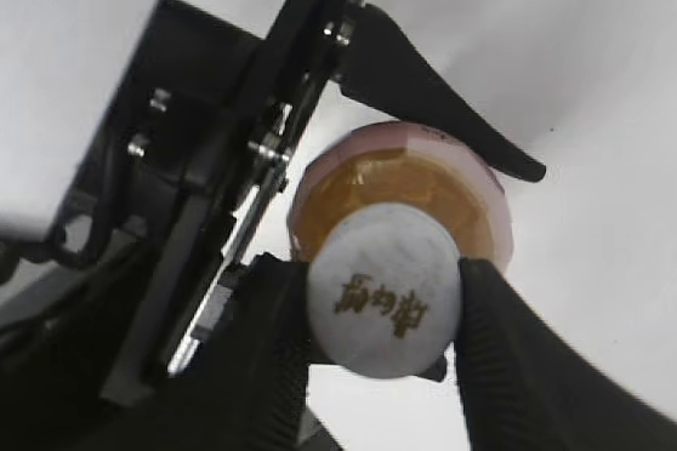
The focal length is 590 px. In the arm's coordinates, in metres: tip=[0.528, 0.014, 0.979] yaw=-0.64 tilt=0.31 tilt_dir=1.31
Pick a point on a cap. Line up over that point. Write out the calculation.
Cap: pixel (383, 289)
Where the gripper would land: (385, 306)
Error right in the image ≈ 0.000 m
Error up in the image ≈ 0.008 m
Image right, in the arm's axes = (cos(yaw), sin(yaw)) = (cos(-0.64), sin(-0.64)) = (0.802, -0.597)
Image up, in the arm's axes = (-sin(yaw), cos(yaw)) = (0.597, 0.802)
Move = error right × image right + error up × image up = 0.000 × (0.802, -0.597) + 0.008 × (0.597, 0.802) = (0.005, 0.006) m
Target = tip + move = (0.528, 0.014) + (0.005, 0.006) = (0.533, 0.020) m
Length of the move = √(0.005² + 0.006²) = 0.008 m
Lined up before moving (within 0.02 m)? 0.008 < 0.02, so yes
